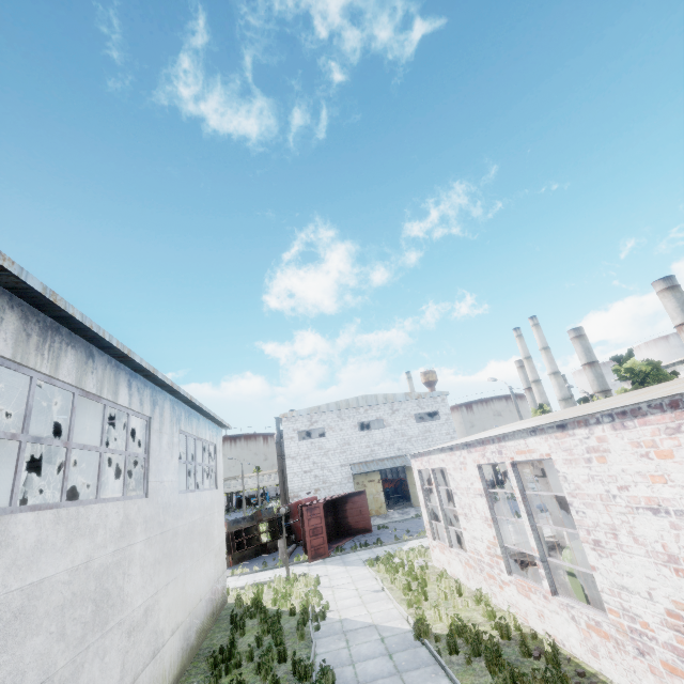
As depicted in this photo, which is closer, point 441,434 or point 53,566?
point 53,566

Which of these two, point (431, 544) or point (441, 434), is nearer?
point (431, 544)

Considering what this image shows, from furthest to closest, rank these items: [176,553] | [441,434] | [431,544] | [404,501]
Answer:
[404,501]
[441,434]
[431,544]
[176,553]

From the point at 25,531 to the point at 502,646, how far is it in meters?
10.7

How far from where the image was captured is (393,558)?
17.8 metres

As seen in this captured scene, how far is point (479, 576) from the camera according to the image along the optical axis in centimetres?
1194

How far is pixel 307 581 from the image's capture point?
1558 centimetres

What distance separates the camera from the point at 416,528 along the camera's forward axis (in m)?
25.5

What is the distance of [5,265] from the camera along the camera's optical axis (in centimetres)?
457

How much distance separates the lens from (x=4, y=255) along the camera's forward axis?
4562 mm

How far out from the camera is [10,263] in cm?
464

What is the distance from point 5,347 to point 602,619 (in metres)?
11.8

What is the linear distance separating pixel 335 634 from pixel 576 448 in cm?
952

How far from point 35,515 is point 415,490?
33.9 metres

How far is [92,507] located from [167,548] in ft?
14.0

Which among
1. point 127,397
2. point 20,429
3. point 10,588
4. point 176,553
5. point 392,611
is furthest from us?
point 392,611

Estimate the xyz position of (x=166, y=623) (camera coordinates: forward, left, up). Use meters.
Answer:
(9.19, 4.72, -7.57)

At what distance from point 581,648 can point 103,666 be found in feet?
32.4

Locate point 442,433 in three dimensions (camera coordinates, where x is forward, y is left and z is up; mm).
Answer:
(37375, -11037, -9986)

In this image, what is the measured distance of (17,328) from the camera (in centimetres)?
518

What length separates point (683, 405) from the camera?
5125 mm

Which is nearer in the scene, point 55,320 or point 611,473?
point 55,320

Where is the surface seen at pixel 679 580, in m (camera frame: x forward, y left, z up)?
(5.45, -5.37, -3.80)
